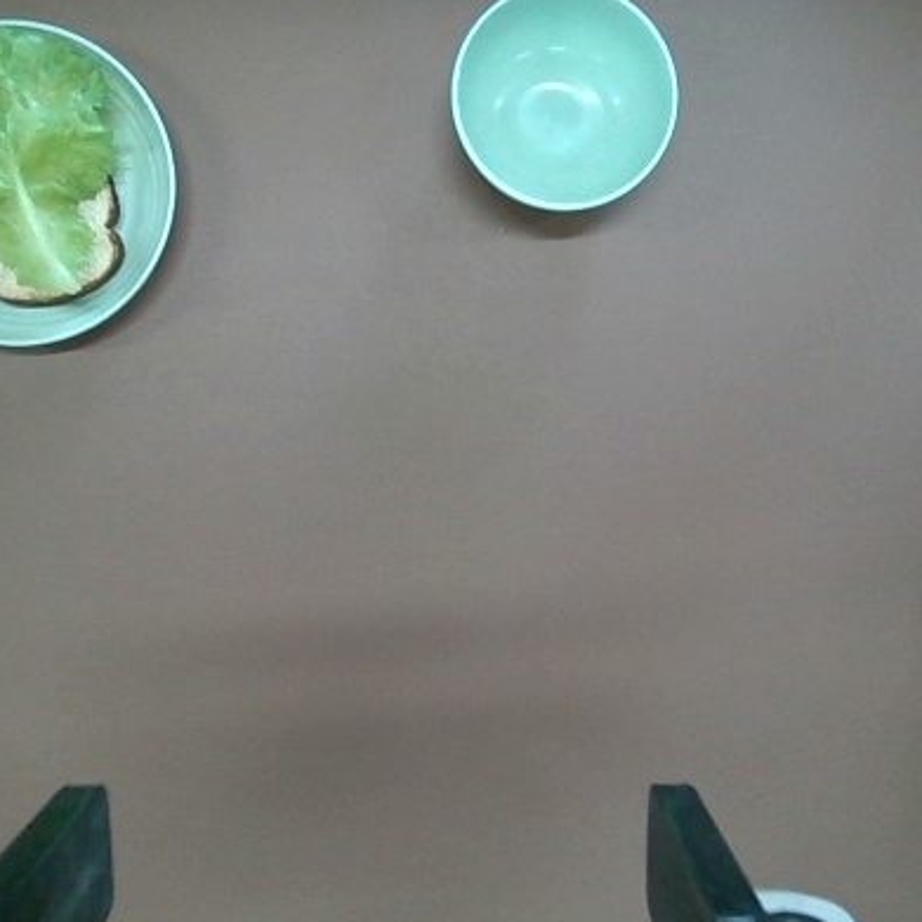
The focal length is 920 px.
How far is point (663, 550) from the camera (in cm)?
60.7
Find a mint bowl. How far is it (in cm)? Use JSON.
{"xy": [564, 74], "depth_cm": 57.1}
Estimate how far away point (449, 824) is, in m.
0.62
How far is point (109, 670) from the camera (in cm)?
60.7
